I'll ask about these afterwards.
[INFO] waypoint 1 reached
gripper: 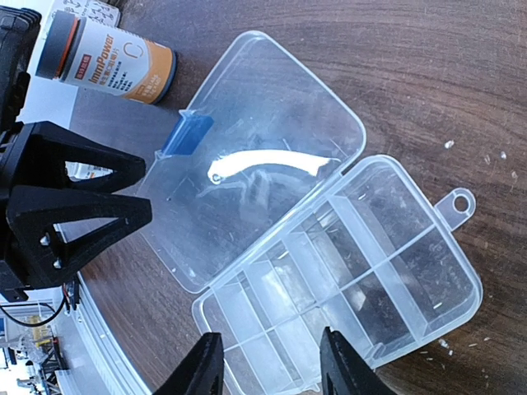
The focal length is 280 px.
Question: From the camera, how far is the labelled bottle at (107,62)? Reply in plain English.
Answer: The labelled bottle at (107,62) sits about 159 millimeters away.

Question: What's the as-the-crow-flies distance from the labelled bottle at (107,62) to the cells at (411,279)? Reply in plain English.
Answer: approx 220 millimeters

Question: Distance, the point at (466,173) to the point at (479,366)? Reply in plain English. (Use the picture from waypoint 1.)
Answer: They're about 74 millimeters apart.

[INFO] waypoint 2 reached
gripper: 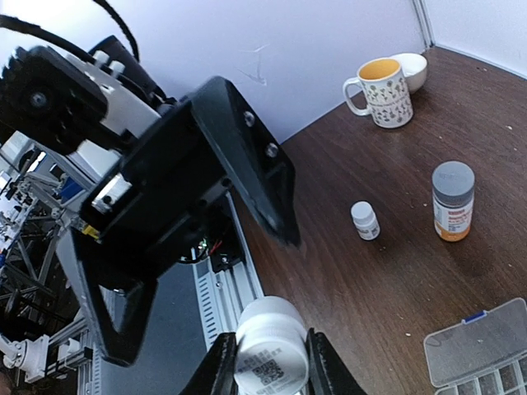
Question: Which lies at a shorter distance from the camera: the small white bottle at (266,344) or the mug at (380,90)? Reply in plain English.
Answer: That's the small white bottle.

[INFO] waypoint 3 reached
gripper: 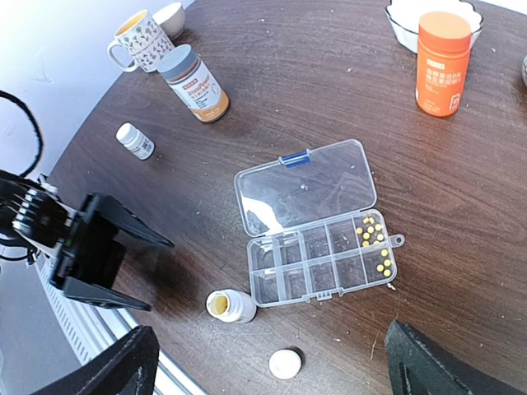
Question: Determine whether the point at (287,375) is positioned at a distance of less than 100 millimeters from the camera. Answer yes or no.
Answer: No.

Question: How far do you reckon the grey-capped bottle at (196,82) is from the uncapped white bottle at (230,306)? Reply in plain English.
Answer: Somewhere around 261 millimeters.

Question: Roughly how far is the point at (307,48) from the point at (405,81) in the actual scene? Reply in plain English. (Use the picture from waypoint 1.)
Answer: Estimated: 55 millimeters.

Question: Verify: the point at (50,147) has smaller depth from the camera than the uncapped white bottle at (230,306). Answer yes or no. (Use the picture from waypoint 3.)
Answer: No.

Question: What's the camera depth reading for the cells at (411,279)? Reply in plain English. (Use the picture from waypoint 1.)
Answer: Looks like 92 millimeters.

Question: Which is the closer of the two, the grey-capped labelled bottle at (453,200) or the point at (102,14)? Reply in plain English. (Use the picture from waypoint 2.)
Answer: The grey-capped labelled bottle at (453,200) sits closer.

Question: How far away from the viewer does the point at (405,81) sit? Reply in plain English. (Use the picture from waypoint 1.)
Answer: Maybe 98 millimeters.

